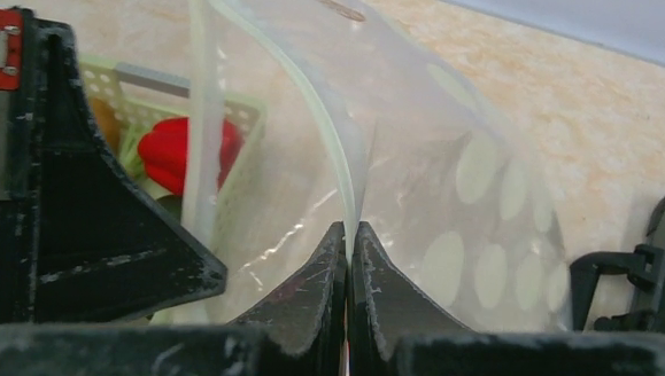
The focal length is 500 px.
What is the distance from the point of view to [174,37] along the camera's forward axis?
0.585 m

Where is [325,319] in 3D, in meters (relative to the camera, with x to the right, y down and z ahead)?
(-0.001, 0.021, 0.081)

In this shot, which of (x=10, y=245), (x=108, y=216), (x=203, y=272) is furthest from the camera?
(x=203, y=272)

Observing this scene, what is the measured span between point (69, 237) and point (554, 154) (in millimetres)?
472

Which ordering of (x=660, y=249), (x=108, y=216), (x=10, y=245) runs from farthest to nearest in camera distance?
1. (x=660, y=249)
2. (x=108, y=216)
3. (x=10, y=245)

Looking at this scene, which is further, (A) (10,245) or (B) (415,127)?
(B) (415,127)

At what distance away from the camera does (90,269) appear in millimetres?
169

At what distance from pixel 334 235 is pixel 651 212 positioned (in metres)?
0.467

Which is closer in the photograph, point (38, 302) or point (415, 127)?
point (38, 302)

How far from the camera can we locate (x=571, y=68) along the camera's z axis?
0.587m

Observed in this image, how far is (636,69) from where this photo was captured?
59.2 centimetres

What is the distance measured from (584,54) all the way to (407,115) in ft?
1.655

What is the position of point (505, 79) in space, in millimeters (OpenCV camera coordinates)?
(205, -129, 571)

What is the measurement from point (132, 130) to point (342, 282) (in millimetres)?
415

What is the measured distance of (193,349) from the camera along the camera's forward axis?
0.111 ft

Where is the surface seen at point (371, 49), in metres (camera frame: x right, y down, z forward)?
(0.018, -0.062, 0.219)

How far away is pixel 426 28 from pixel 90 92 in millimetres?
392

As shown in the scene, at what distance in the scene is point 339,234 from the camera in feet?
0.430

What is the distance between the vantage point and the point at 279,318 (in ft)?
0.266

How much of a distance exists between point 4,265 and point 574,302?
393 millimetres

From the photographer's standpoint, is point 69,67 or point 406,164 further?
point 406,164

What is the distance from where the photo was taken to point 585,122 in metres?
0.537

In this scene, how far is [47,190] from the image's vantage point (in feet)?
0.511
